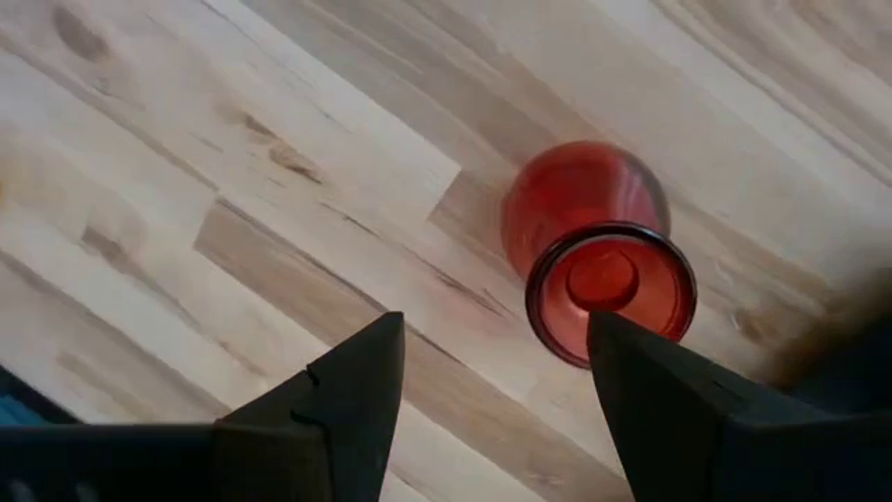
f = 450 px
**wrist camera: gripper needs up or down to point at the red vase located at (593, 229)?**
up

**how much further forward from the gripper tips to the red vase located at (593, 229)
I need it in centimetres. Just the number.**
1.8

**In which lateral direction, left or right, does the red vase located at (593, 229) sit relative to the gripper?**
right

